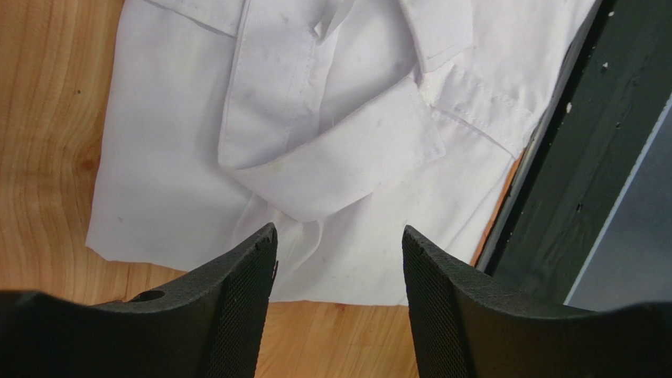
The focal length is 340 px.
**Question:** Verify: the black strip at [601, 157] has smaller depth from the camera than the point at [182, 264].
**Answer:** No.

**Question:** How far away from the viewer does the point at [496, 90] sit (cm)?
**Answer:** About 18 cm.

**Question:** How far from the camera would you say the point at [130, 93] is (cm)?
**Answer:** About 15 cm.

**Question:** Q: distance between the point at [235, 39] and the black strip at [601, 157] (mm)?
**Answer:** About 320 mm.

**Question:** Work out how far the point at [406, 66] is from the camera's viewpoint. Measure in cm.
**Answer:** About 17 cm.

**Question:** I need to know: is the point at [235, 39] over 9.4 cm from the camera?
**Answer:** Yes.

